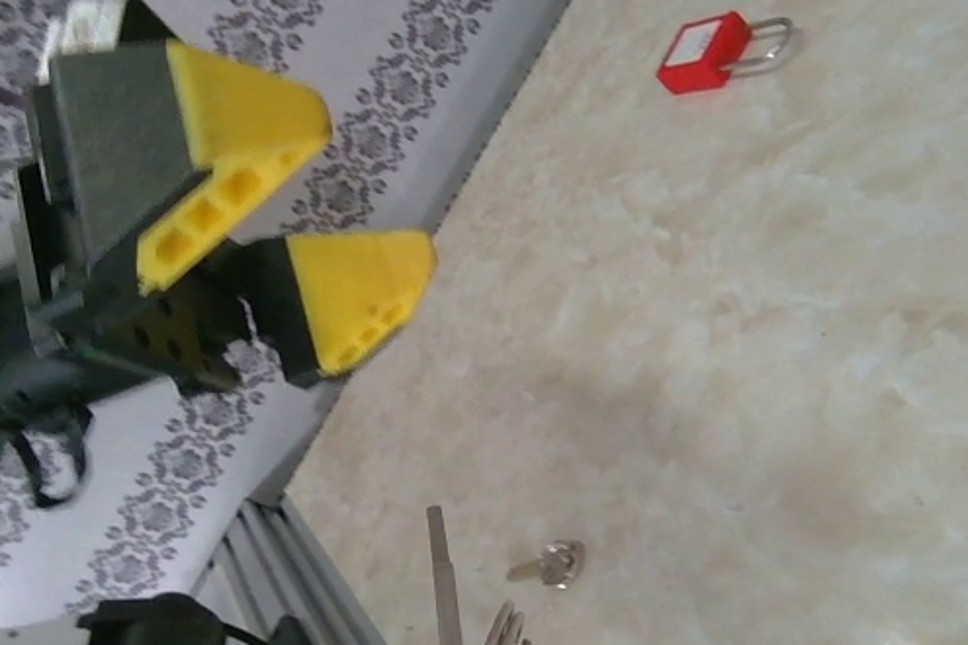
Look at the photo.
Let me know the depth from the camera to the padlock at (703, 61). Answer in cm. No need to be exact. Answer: 45
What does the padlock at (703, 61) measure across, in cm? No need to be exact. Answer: 4
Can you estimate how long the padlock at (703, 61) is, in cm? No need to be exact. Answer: 7
